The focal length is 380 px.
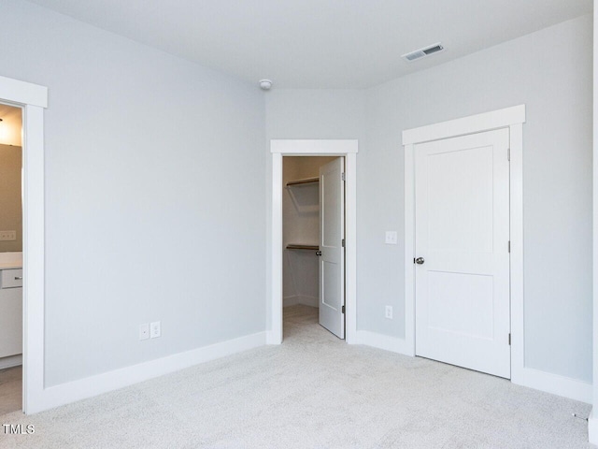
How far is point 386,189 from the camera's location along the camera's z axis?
3619 millimetres

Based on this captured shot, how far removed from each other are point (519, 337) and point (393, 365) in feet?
3.23

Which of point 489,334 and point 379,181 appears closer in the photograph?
point 489,334

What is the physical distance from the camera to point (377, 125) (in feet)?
12.1

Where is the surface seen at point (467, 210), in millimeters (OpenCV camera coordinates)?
(1382, -111, 3090)

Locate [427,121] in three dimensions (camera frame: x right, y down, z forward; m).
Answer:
(1.13, -0.91, 3.32)

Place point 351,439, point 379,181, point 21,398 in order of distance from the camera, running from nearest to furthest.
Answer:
point 351,439, point 21,398, point 379,181

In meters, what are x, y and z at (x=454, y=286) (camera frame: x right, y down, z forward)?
(1.31, 0.52, 3.18)

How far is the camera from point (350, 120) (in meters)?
3.77

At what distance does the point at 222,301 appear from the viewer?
3424 mm

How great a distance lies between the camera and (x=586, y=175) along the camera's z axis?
8.12 feet

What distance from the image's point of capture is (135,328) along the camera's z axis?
2.84 metres

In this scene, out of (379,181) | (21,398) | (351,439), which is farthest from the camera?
(379,181)

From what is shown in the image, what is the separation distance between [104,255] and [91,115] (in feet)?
3.21

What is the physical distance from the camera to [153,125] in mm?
2951

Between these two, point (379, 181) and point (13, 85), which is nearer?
point (13, 85)

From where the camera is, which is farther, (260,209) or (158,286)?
(260,209)

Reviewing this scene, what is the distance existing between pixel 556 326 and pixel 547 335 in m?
0.09

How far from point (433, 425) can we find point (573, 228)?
1.60 meters

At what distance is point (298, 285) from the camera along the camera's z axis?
18.9 ft

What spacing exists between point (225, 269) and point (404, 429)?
6.46 ft

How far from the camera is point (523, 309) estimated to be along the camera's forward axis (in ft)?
9.09

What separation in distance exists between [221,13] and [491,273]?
2714 millimetres
